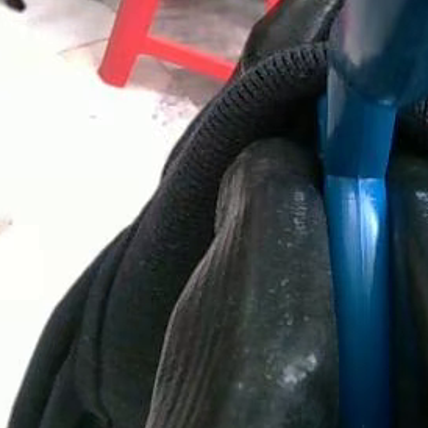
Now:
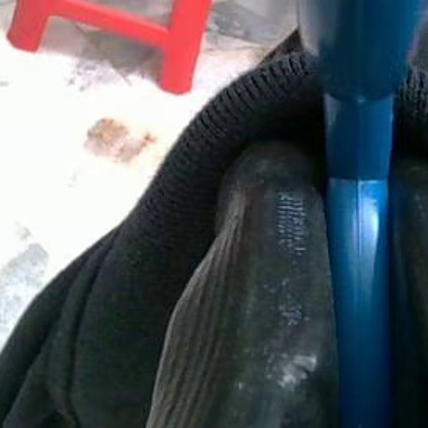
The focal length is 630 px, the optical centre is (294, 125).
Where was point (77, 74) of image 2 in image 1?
[160, 109]
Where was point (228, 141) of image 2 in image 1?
on the gripper
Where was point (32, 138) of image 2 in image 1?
[116, 169]
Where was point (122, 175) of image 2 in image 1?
hidden
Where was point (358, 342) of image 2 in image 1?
on the gripper
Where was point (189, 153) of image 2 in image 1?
on the gripper
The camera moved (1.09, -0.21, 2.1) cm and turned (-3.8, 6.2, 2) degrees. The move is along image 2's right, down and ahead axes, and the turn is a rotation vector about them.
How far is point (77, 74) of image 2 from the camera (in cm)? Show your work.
In image 1: (160, 109)
Lens distortion: small
Without the rotation = (160, 109) rotated by (3.8, -6.2, -2) degrees = (85, 72)
Shift in x = 85 - 77 = 8 px, too small to triangulate
Estimated depth ≈ 114.6 cm
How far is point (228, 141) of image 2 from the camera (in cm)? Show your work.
In image 1: it moves with the camera, so can't triangulate
Estimated depth ≈ 9.1 cm
